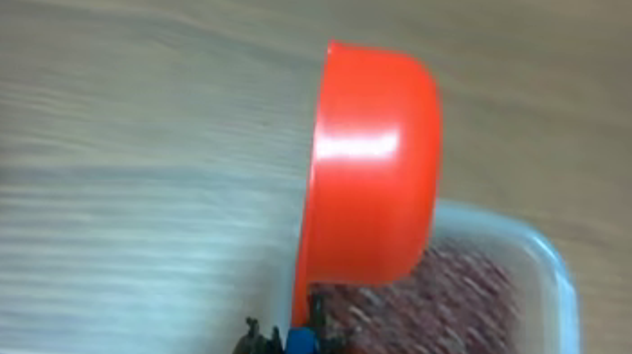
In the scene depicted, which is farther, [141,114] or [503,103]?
[503,103]

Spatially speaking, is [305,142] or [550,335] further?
[305,142]

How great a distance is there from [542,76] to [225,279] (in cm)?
27.6

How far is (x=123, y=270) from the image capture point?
344 mm

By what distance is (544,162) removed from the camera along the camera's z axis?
41.7 centimetres

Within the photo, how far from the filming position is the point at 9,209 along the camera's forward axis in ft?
1.120

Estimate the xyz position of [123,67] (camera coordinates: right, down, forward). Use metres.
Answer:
(-0.125, -0.072, 0.377)

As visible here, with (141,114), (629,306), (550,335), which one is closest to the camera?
(550,335)

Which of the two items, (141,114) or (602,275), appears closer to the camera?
(141,114)

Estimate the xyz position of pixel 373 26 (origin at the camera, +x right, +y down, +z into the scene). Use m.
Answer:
(0.042, -0.110, 0.420)

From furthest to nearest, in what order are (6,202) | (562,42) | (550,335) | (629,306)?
(562,42)
(629,306)
(6,202)
(550,335)

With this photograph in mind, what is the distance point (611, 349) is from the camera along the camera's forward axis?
1.279ft

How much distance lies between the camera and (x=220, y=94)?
384 millimetres

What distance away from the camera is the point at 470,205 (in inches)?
15.62

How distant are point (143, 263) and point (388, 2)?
251 millimetres

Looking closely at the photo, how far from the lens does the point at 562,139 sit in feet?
1.394

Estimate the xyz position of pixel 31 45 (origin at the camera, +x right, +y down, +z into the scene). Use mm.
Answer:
(-182, -84, 369)

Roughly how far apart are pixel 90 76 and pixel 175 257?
5.10 inches

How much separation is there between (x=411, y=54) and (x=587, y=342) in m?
0.229

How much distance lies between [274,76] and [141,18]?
0.319 feet

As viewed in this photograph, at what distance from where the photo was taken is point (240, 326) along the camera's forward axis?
1.146 ft

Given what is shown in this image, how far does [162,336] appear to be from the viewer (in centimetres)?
33.9

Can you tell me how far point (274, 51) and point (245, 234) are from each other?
128 millimetres
